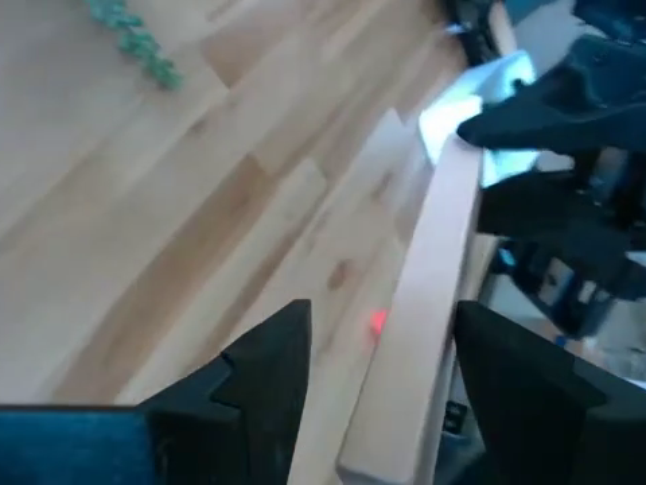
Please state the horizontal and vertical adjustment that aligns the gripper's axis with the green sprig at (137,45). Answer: Left: 5.9 inches, then up: 3.2 inches
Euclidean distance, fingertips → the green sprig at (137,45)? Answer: About 10.7 inches
